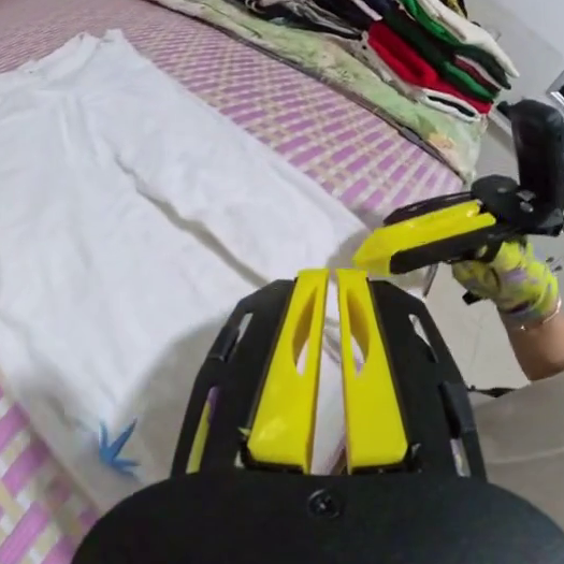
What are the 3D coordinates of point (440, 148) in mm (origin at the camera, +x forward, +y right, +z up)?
(567, 343, 299)

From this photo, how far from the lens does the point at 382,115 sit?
0.593m

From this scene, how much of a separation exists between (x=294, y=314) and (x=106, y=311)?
189 mm

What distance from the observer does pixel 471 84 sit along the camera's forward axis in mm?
586

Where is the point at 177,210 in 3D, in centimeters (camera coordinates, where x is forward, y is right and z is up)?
(28.6, -10.3, 6.8)

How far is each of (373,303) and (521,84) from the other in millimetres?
2223

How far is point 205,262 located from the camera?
0.273 metres

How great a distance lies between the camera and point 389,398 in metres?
0.070

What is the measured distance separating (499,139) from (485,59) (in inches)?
39.05

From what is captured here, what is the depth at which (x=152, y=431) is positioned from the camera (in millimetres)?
189

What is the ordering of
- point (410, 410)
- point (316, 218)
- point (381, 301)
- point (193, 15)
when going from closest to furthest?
point (410, 410) < point (381, 301) < point (316, 218) < point (193, 15)

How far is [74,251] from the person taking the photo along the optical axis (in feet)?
0.782

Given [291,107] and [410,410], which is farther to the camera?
[291,107]

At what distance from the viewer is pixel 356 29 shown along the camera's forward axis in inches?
32.07

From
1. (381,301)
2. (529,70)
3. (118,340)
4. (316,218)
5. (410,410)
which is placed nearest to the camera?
(410,410)

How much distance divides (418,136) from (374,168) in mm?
228

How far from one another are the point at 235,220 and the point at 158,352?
0.146m

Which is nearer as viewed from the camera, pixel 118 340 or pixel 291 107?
pixel 118 340

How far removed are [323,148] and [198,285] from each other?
1.044ft

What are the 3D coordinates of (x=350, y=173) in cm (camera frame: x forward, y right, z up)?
(43.5, 10.1, 16.6)

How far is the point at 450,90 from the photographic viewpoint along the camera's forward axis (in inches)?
23.06

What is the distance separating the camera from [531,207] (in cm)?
18.2
